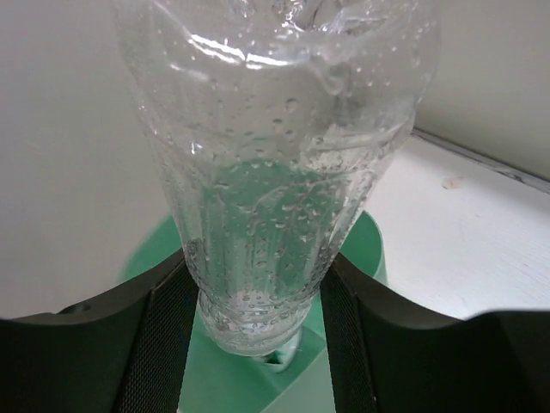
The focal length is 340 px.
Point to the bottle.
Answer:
[275,163]

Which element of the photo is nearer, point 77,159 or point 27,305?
point 77,159

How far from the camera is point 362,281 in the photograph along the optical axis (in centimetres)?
9.9

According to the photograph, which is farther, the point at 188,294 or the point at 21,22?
the point at 21,22

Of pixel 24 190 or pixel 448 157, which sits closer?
pixel 24 190

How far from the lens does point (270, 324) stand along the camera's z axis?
0.129 metres

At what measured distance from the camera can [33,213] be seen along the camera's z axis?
0.479m

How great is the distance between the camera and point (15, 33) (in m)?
0.373

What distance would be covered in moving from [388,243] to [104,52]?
0.482 metres

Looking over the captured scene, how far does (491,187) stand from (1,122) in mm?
676

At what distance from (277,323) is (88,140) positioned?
0.455 meters

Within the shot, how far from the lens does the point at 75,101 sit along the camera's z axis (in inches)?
17.21

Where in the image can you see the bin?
(241,379)

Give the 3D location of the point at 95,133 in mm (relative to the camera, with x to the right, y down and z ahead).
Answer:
(-254, -110, 473)

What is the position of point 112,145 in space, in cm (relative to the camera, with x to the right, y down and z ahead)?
(-24.1, -9.7, 49.5)

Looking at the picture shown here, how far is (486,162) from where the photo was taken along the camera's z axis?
0.538 m

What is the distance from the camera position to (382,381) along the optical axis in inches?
2.50

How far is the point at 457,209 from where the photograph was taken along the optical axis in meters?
0.513

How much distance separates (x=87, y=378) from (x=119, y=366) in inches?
0.41
